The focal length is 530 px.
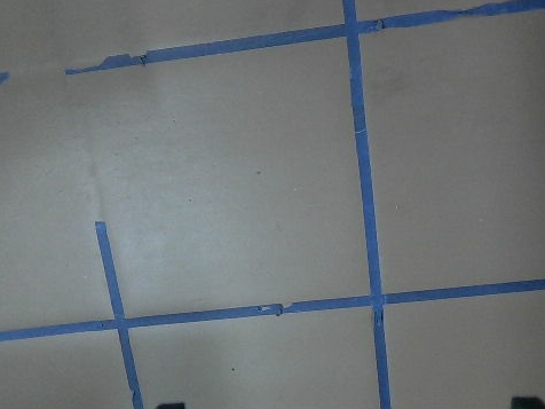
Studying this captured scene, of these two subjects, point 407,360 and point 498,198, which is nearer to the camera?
point 498,198

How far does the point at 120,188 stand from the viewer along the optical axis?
19.59 inches

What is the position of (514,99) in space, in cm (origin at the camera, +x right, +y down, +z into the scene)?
(20.4, -8.9, 44.0)

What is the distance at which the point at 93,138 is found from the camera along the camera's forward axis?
1.613ft

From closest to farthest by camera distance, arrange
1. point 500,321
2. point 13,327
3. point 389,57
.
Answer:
point 389,57, point 500,321, point 13,327

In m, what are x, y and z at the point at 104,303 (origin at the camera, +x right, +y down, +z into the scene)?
(-0.161, 0.095, 0.522)

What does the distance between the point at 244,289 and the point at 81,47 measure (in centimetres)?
25.8

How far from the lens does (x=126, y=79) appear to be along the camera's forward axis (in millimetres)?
478

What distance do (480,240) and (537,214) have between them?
2.11 inches

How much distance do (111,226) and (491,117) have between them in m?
0.35

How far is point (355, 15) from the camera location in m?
0.44

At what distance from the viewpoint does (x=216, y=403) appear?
0.53 meters

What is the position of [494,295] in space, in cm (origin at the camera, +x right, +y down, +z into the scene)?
(20.3, 8.3, 47.4)

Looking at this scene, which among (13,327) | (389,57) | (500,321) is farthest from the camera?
(13,327)

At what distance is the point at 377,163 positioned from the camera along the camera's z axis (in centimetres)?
46.4

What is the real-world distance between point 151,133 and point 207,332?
0.20 metres

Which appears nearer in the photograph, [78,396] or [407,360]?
[407,360]

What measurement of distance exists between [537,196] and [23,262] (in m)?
0.48

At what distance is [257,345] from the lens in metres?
0.51

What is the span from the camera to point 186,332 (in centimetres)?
51.8

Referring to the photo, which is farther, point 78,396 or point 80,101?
point 78,396

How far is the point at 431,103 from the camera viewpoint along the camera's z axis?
1.474 ft

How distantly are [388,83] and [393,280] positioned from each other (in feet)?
0.58
